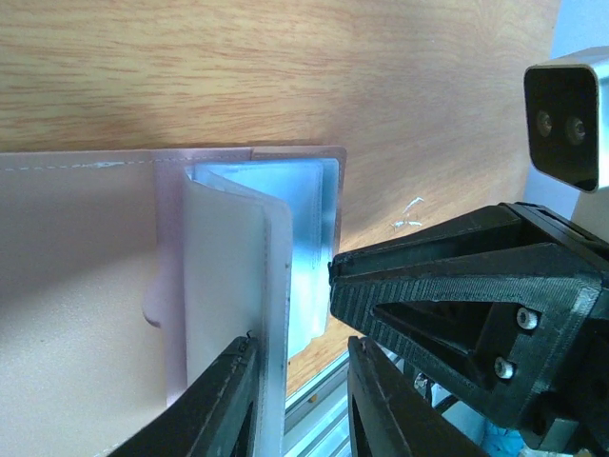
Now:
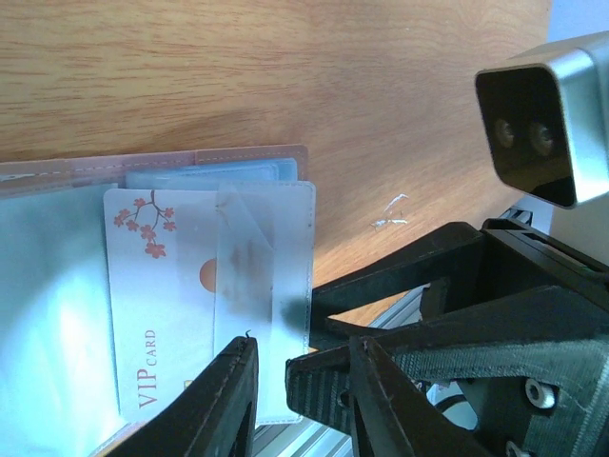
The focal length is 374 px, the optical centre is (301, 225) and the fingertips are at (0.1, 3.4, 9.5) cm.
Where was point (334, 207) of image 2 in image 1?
[361, 206]
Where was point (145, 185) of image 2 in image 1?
[213, 177]
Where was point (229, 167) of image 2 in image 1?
[280, 164]
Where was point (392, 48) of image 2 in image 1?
[419, 58]
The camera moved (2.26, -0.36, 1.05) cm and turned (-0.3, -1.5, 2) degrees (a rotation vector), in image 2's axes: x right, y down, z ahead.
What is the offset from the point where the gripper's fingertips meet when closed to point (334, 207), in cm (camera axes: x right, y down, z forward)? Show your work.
Match in image 1: (361, 206)
Lens distortion: small
Corrected for the turn = (361, 206) rotated by (0.3, 1.5, -2) degrees = (370, 202)
Parallax in x = 370 - 334 = 36 px
Pixels from centre = 370 - 301 = 69 px
Depth = (focal length * move right - pixels from centre * move ahead) / parallax = (374 * 2.26 - 69 * 1.05) / 36 = (845.24 - 72.45) / 36 = 772.79 / 36 = 21.5 cm
Right of the camera = (x - centre x) * depth / focal length = (334 - 301) * 21.5 / 374 = 1.9 cm
Down from the camera = (y - centre y) * depth / focal length = (207 - 225) * 21.5 / 374 = -1.0 cm
Offset = (right, down, depth) - fingertips = (1.9, -1.0, 21.5) - (0.1, 3.4, 9.5) = (1.8, -4.4, 12.0) cm
Between the fingers? no
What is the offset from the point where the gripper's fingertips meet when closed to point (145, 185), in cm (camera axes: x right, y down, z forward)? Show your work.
Match in image 1: (213, 177)
Lens distortion: small
Corrected for the turn = (213, 177) rotated by (0.3, 1.5, -2) degrees = (222, 178)
Parallax in x = 222 - 145 = 77 px
Pixels from centre = 222 - 301 = -79 px
Depth = (focal length * move right - pixels from centre * move ahead) / parallax = (374 * 2.26 - (-79) * 1.05) / 77 = (845.24 - (-82.95)) / 77 = 928.19 / 77 = 12.1 cm
Right of the camera = (x - centre x) * depth / focal length = (145 - 301) * 12.1 / 374 = -5.0 cm
Down from the camera = (y - centre y) * depth / focal length = (185 - 225) * 12.1 / 374 = -1.3 cm
Offset = (right, down, depth) - fingertips = (-5.0, -1.3, 12.1) - (0.1, 3.4, 9.5) = (-5.1, -4.7, 2.6) cm
Between the fingers? no
